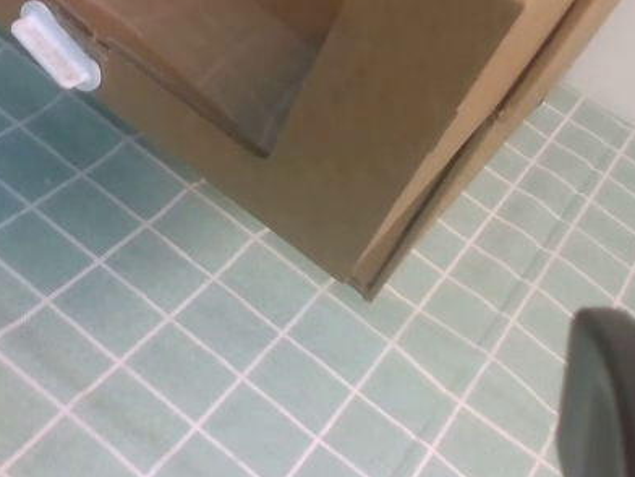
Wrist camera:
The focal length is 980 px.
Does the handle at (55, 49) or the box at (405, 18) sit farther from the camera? handle
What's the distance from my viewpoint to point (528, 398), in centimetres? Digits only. 54.9
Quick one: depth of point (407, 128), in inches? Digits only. 11.8
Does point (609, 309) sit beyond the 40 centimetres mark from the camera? Yes.
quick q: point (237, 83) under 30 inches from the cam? Yes.
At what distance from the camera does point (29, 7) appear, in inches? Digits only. 13.6
